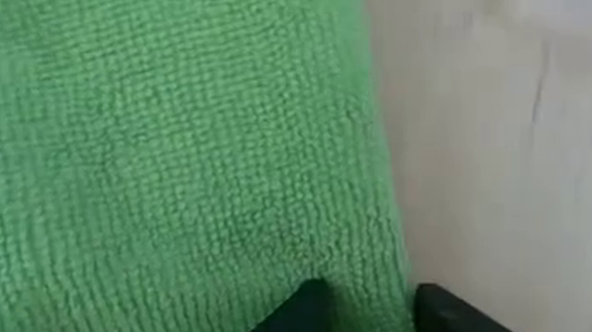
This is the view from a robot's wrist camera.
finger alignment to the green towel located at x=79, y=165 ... 0.05 m to the left and 0.03 m up
